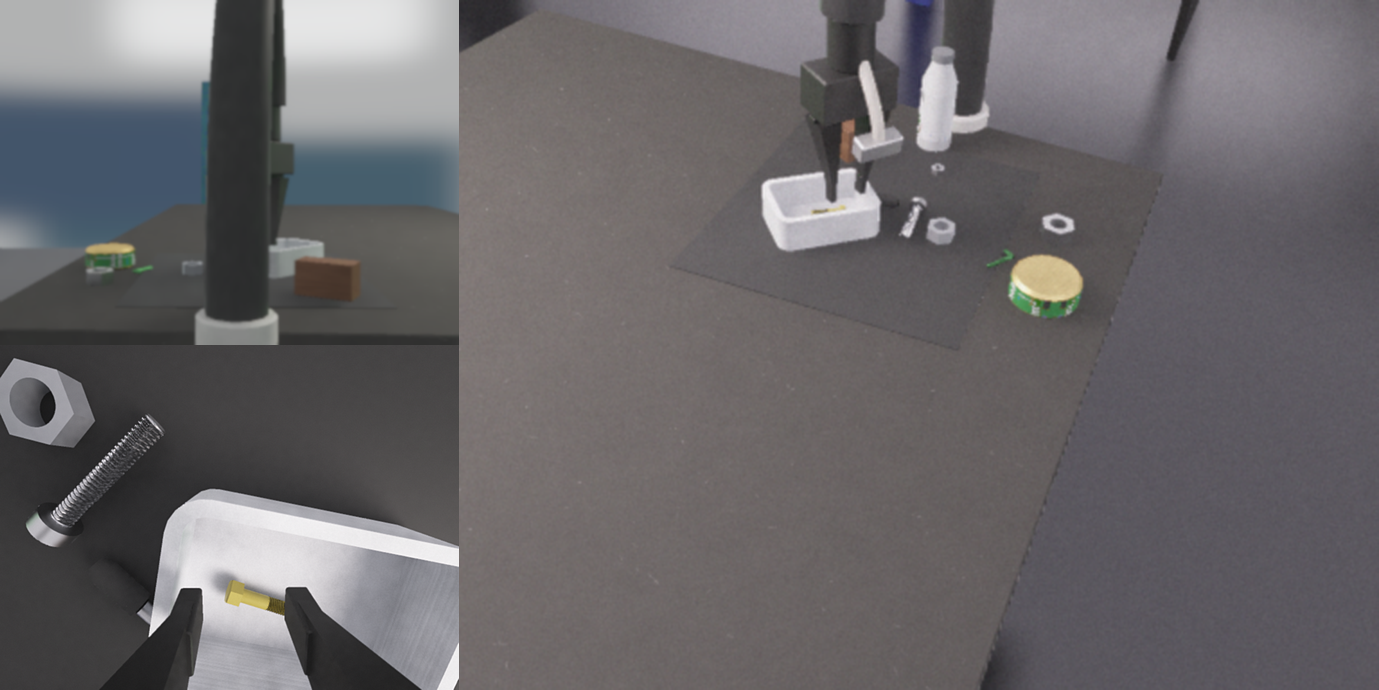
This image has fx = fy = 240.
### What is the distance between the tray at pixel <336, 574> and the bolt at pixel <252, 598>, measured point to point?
50 mm

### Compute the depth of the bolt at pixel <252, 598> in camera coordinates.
129 mm

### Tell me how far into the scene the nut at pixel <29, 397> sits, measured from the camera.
114 mm

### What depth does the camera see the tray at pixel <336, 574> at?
136 mm

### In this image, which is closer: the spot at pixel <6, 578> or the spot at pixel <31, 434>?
The spot at pixel <31, 434>

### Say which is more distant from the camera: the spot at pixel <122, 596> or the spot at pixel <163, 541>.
The spot at pixel <122, 596>

